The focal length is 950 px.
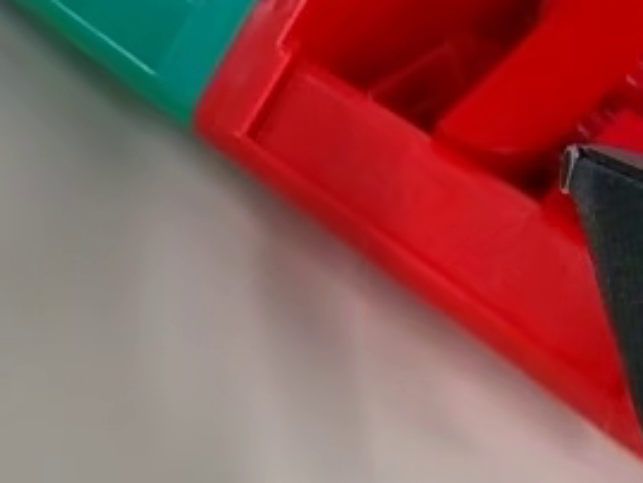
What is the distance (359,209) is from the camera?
199 mm

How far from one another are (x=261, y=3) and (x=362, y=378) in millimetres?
83

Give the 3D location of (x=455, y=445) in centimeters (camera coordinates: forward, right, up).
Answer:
(20.0, 2.6, -4.0)

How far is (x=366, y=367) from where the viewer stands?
0.209 meters

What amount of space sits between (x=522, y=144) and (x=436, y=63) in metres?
0.043

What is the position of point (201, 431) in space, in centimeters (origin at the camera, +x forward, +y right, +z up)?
(19.5, -2.5, -3.8)

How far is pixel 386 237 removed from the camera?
0.197 metres

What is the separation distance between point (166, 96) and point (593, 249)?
0.134 m

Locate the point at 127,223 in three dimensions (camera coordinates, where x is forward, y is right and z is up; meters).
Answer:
(0.227, -0.047, 0.004)

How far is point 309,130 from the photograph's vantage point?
20.1 cm

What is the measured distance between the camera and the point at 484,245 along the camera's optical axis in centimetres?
18.9

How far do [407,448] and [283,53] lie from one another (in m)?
0.084

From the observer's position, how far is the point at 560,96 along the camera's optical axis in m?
0.202

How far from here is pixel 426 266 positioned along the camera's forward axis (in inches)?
7.62

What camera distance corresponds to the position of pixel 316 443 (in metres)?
0.196

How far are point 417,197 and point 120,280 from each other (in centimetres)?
7.1

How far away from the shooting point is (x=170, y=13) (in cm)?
21.7

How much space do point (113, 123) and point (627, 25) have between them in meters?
0.131
